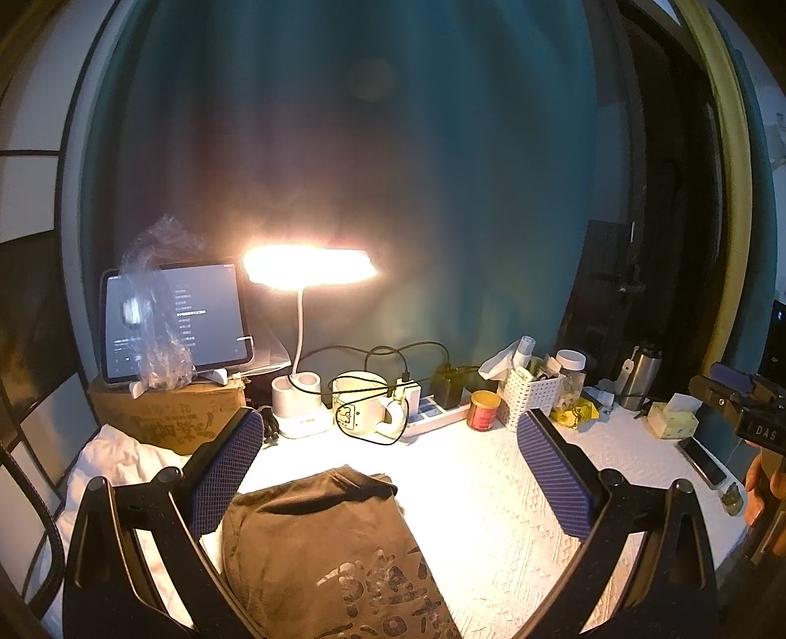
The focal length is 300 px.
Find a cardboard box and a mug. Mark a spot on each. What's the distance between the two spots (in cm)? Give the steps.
Cardboard box: pixel (167, 418), depth ≈ 33.8 cm
Mug: pixel (364, 403), depth ≈ 49.0 cm
Offset in the image plane ≈ 28.0 cm
Depth offset = 49.0 − 33.8 = 15.2 cm
Total distance = √(offset in the image plane² + depth offset²) = √(28.0² + 15.2²) = 31.9 cm
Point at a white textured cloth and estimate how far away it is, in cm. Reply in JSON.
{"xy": [491, 516], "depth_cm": 34.3}
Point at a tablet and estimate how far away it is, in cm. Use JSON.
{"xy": [172, 320], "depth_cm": 35.2}
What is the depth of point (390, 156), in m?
0.409
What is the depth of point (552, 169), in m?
0.405
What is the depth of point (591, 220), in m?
0.604
